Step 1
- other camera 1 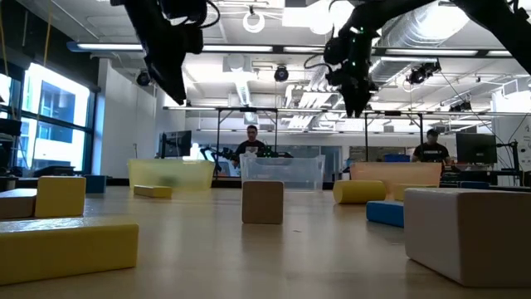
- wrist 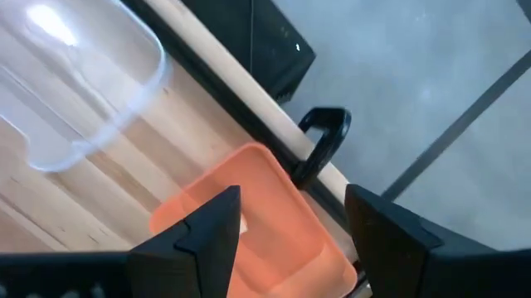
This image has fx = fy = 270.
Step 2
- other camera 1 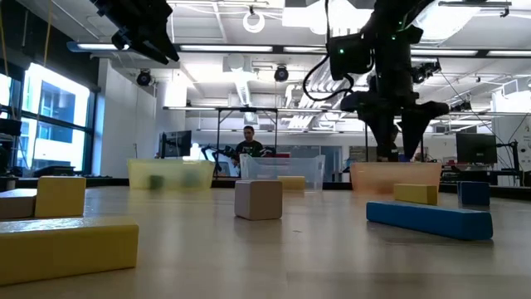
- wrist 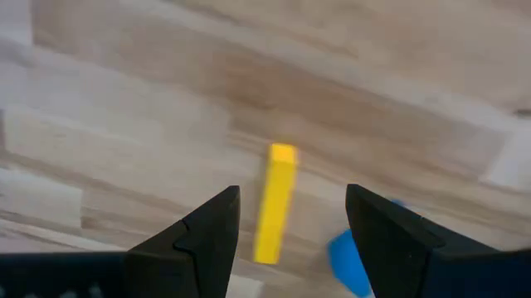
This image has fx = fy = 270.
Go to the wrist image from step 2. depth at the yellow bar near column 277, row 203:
16.2 centimeters.
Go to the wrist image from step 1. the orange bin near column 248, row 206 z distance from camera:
31.7 centimeters.
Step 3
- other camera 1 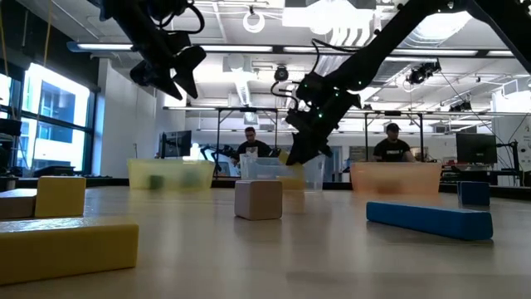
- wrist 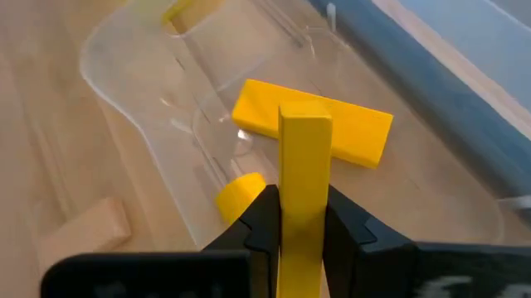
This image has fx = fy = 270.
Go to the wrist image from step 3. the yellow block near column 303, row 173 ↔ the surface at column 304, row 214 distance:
1.3 centimeters.
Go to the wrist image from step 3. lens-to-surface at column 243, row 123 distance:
16.8 centimeters.
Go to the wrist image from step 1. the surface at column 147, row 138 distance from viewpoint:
29.1 centimeters.
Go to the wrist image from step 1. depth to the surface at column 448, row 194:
132.9 centimeters.
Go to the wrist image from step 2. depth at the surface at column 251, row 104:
16.3 centimeters.
